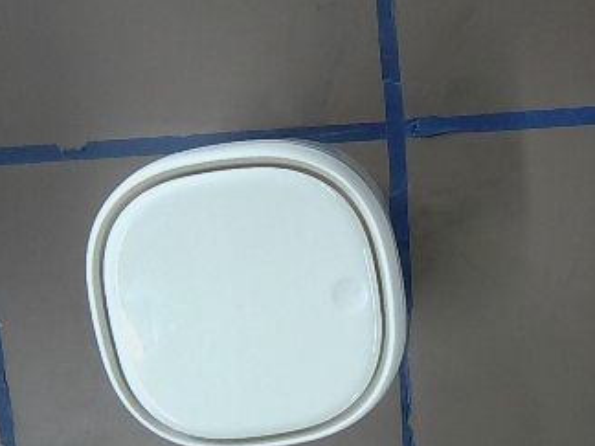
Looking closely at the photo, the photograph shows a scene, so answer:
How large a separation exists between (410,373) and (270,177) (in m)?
0.197

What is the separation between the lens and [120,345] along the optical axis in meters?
0.364

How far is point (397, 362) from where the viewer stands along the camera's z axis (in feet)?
1.178

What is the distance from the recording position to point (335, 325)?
35.2cm

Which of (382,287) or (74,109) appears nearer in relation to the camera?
(382,287)

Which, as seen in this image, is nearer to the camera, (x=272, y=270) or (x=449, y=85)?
(x=272, y=270)

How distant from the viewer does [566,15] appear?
45.3 centimetres

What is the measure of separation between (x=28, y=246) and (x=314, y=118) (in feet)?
0.595

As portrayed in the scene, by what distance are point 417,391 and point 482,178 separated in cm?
13.1

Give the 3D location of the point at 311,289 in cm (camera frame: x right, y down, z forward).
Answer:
(0.6, 2.7, 35.0)

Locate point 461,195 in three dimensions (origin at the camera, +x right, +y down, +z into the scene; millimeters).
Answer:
(92, -16, 473)

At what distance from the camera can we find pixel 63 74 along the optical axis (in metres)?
0.490

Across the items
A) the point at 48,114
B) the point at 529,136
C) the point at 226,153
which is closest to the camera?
the point at 226,153

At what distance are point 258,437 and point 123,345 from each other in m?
0.069

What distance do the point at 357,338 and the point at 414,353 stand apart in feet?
0.484

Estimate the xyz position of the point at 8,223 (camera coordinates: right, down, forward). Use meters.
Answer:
(-0.164, 0.001, 0.506)

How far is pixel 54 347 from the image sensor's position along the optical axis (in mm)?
515

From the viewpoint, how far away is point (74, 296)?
50.8 centimetres

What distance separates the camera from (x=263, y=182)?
345 mm

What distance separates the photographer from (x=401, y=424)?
1.631 ft

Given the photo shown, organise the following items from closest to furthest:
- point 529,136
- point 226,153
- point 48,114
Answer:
point 226,153, point 529,136, point 48,114

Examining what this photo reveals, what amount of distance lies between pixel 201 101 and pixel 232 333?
0.563 ft
